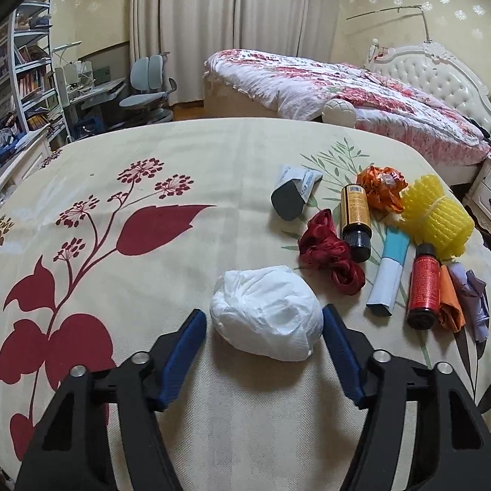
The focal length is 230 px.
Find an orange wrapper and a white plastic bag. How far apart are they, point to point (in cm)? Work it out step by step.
Orange wrapper: pixel (382, 184), depth ~ 18.2 cm
White plastic bag: pixel (266, 311), depth ~ 9.4 cm
Difference in the image plane ~ 13.7 cm
Depth difference = 18.2 - 9.4 = 8.8 cm
Distance = sqrt(difference in the image plane**2 + depth difference**2) = sqrt(13.7**2 + 8.8**2) = 16.3 cm
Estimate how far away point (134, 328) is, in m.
0.121
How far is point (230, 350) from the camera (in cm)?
11.9
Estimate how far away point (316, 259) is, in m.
0.138
